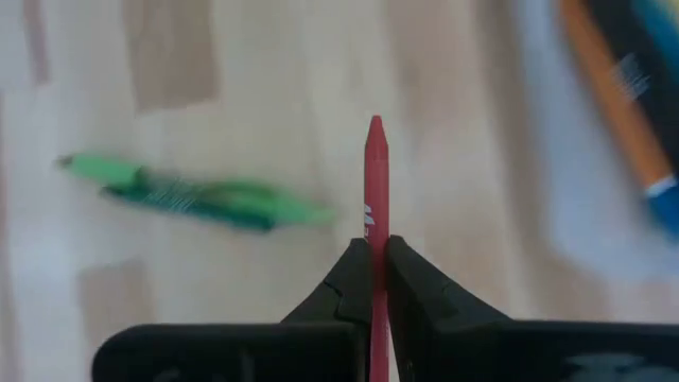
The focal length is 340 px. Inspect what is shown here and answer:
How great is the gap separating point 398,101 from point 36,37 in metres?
0.193

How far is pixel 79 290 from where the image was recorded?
173mm

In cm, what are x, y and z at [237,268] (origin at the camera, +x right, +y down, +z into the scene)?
(-5.1, 3.7, 17.0)

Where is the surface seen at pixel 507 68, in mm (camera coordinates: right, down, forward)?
(82, -62, 168)

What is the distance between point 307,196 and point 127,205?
0.092 m

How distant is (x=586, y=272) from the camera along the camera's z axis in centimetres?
16.2

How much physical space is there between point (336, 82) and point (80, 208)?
0.479ft

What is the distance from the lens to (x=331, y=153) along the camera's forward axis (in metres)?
0.170

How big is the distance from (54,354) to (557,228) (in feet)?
0.840

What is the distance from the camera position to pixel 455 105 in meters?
0.169

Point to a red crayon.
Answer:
(373, 169)

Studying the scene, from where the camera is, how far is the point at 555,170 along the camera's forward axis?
164 mm

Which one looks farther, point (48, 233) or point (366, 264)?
point (48, 233)

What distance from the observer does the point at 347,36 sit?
0.567 feet

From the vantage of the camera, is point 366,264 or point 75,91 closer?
point 366,264

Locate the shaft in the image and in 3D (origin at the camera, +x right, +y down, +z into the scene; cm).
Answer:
[373,229], at (1.0, 1.0, 10.0)

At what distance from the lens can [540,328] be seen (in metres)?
0.035

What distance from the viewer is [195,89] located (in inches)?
6.90
